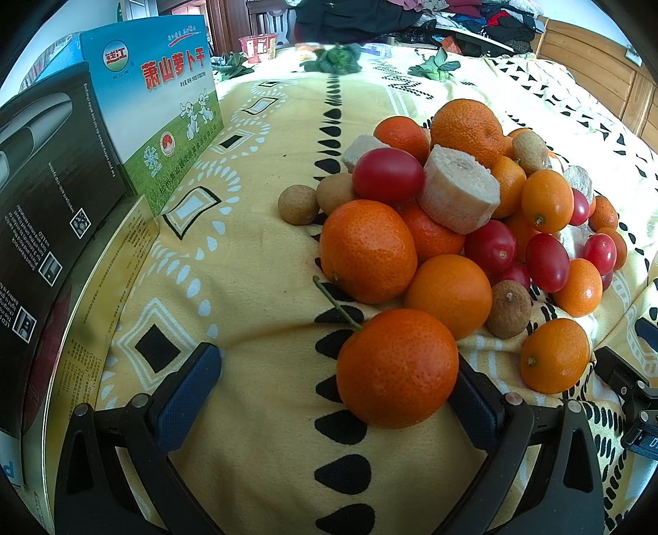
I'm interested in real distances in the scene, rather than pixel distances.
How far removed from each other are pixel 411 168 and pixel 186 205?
5.34 inches

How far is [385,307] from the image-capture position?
0.100m

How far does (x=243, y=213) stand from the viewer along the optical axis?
0.432ft

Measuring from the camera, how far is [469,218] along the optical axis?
8.7cm

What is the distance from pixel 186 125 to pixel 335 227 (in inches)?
7.35

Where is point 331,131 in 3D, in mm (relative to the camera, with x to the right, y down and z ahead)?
(2, -124, 195)

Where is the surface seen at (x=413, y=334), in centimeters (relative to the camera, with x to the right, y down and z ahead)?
(2.5, 1.7, 6.9)

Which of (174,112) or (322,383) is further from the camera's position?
(174,112)

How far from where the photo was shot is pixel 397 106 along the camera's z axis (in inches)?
8.89

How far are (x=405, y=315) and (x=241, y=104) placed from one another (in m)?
0.333

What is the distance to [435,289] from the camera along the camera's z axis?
3.38 inches

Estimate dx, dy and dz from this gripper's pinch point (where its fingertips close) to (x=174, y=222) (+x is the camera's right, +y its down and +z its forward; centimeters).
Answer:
(-9.7, -6.7, 0.5)

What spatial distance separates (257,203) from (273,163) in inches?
1.75

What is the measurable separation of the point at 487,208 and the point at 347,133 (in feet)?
0.507

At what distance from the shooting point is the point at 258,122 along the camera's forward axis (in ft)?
0.702

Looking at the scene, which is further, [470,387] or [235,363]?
[235,363]

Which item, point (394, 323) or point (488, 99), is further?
point (488, 99)

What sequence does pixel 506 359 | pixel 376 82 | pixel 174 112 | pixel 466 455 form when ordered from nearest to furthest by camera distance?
pixel 466 455
pixel 506 359
pixel 174 112
pixel 376 82

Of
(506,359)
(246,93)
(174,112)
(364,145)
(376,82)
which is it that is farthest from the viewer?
(376,82)

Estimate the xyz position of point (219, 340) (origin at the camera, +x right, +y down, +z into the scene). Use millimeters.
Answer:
(-44, 27, 93)

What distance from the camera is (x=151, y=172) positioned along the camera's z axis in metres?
0.136

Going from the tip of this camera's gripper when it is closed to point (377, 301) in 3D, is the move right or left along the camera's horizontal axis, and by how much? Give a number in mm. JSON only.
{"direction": "right", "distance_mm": 19}

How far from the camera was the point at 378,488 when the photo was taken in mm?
61

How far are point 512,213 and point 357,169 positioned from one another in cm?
8.8

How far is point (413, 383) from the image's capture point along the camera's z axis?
0.062 m

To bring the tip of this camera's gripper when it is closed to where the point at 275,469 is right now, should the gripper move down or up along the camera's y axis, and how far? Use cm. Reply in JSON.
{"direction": "down", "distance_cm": 3.1}

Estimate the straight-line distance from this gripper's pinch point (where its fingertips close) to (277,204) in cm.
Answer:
7.9
